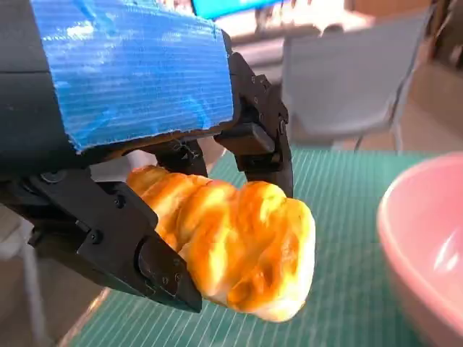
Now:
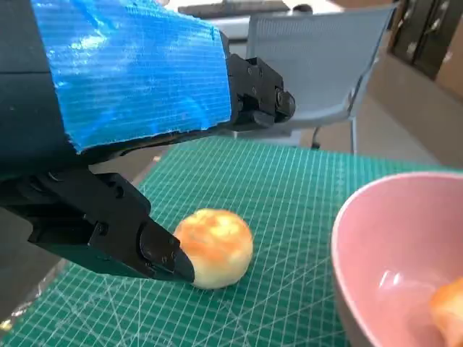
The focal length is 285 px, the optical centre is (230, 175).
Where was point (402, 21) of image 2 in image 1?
[443, 25]
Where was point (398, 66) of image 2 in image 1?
[443, 72]
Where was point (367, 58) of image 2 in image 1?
[405, 65]
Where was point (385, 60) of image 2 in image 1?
[426, 68]
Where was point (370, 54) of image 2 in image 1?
[407, 61]
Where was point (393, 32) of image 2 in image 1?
[433, 38]
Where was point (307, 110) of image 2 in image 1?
[347, 120]
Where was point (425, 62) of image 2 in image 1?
out of view
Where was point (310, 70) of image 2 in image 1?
[347, 83]
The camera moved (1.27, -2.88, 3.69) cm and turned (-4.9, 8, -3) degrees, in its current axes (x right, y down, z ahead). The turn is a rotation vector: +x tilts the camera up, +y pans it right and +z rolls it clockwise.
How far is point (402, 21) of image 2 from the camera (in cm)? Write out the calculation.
Match in image 1: (443, 25)
Lens distortion: small
Without the rotation = (443, 25) rotated by (4.9, -8, 3) degrees = (402, 18)
Disparity in y = 18 - 21 = -3 px, too small to triangulate
Depth by eye ≈ 245.9 cm
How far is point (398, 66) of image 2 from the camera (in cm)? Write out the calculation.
Match in image 1: (443, 72)
Lens distortion: small
Without the rotation = (443, 72) rotated by (4.9, -8, 3) degrees = (397, 64)
Disparity in y = 64 - 66 = -2 px, too small to triangulate
Depth by eye ≈ 262.3 cm
